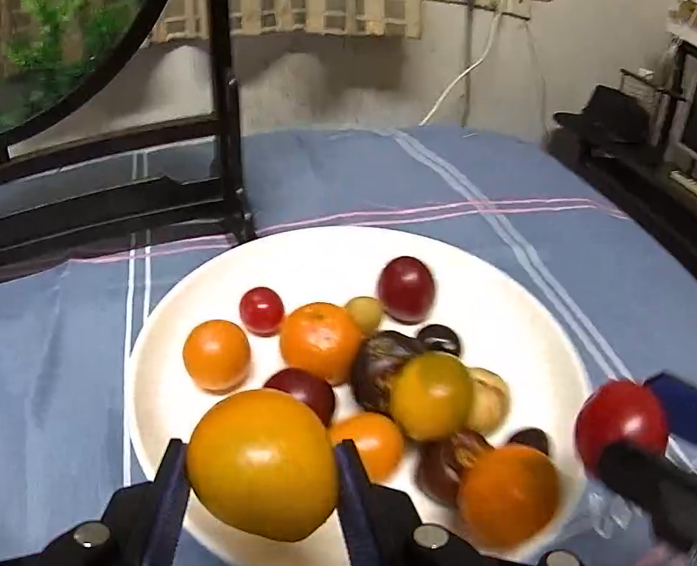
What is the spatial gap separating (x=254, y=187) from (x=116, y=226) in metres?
0.143

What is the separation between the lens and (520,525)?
15.1cm

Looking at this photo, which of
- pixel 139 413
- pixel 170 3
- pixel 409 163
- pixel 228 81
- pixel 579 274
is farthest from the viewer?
pixel 170 3

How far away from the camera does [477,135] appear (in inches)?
22.60

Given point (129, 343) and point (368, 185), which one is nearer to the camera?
point (129, 343)

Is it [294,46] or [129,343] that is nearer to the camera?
[129,343]

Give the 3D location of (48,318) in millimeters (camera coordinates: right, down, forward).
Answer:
(-210, 21, 268)

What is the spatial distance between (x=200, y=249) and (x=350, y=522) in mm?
295

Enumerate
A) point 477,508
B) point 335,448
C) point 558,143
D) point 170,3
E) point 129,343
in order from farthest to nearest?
point 558,143
point 170,3
point 129,343
point 477,508
point 335,448

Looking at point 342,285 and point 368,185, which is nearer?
point 342,285

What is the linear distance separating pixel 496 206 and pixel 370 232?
0.158 m

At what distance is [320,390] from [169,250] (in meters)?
0.210

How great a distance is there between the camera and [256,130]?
38.54 inches

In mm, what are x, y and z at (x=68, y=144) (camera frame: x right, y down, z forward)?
(-195, -107, 270)

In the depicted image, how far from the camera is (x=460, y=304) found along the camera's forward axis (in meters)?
0.306

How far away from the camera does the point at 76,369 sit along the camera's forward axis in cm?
23.6

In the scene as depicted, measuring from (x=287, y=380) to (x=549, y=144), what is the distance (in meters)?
1.313

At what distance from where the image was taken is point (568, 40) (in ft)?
3.480

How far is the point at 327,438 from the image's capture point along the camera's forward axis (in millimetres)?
110

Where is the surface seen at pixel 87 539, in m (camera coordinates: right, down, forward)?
(-0.045, 0.046, 0.061)

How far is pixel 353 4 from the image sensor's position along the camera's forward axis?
741mm

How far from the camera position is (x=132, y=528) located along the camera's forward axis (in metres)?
0.071

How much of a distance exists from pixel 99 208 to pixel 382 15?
0.737 m
